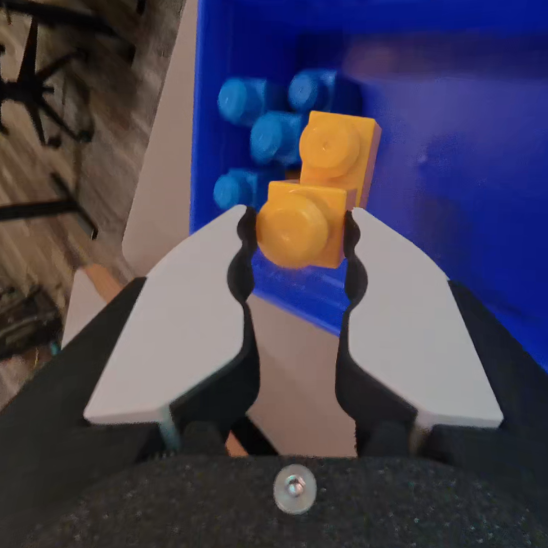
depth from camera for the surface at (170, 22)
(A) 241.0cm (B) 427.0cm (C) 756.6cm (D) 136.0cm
D
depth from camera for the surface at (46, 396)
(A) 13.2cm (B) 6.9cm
B
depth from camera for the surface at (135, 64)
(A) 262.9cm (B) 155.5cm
B
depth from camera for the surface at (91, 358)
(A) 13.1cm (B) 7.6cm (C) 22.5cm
B
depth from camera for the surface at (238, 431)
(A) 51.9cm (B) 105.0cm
A
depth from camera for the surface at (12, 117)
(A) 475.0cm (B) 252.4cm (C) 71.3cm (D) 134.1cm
B
